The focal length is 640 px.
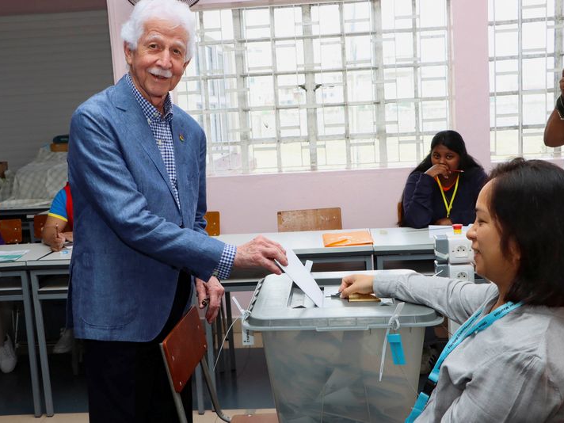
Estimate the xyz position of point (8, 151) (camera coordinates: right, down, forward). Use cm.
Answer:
(-308, -67, 719)

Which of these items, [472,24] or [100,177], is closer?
[100,177]

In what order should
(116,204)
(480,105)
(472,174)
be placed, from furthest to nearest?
(480,105)
(472,174)
(116,204)

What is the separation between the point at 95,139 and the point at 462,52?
3.34 metres

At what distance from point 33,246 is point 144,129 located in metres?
2.32

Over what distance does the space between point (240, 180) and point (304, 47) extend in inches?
41.2

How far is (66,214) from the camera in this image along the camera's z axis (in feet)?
11.9

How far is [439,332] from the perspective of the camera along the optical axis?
3473 mm

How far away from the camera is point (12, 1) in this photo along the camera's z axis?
6968 millimetres

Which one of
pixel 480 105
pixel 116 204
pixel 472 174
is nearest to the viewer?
pixel 116 204

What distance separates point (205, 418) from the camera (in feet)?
10.3

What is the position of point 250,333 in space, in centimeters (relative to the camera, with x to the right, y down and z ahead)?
(-8, 30, 160)

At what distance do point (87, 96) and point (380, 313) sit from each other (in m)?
6.28

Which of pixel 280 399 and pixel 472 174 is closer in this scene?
pixel 280 399

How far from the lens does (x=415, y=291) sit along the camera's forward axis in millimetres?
1585

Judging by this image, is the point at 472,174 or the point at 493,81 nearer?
the point at 472,174

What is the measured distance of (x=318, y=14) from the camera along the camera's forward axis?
4.51 meters

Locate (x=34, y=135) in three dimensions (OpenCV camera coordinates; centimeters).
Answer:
(-278, -85, 716)

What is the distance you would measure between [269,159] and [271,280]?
300 cm

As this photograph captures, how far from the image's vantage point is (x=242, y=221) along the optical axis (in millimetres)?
4536

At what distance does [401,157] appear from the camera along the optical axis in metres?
4.65

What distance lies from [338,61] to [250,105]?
27.6 inches

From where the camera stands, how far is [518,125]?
452 centimetres
